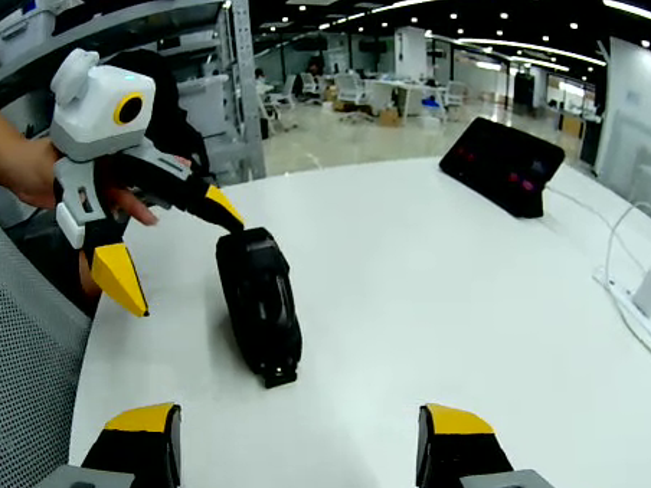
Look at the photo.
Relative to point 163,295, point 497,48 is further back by 393 cm.
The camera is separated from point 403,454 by 15 cm.
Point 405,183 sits 49 cm from the camera.
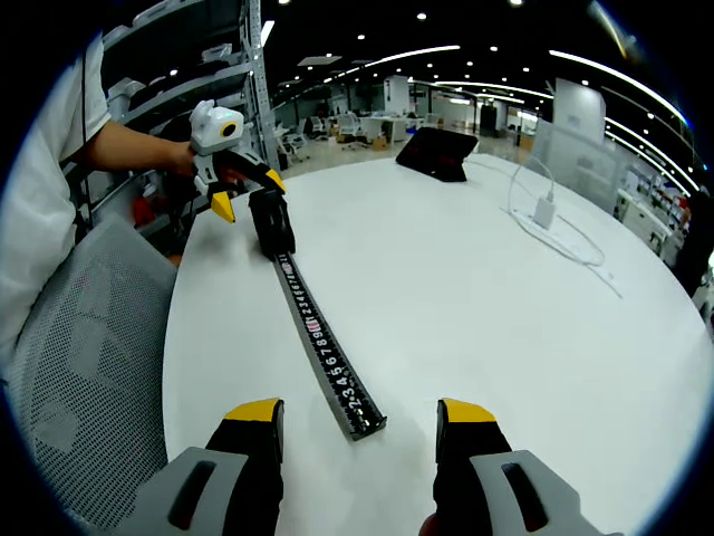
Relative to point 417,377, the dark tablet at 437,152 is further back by 34 cm.
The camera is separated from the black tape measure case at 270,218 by 27 cm.
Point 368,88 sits 437 cm from the camera.
